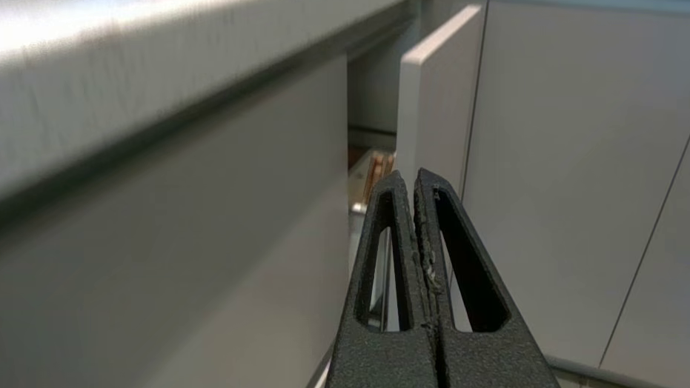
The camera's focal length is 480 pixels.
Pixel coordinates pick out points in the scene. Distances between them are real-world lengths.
the spot at <239, 337> distance from the spot at <304, 290> = 10.4 cm
camera-to-spot at <304, 290> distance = 46.4 cm
foreground pick, the spot at <685, 240> vs the spot at <169, 323> = the spot at <169, 323>
straight-line distance the spot at <491, 213> to the spot at <685, 240> = 30.8 cm
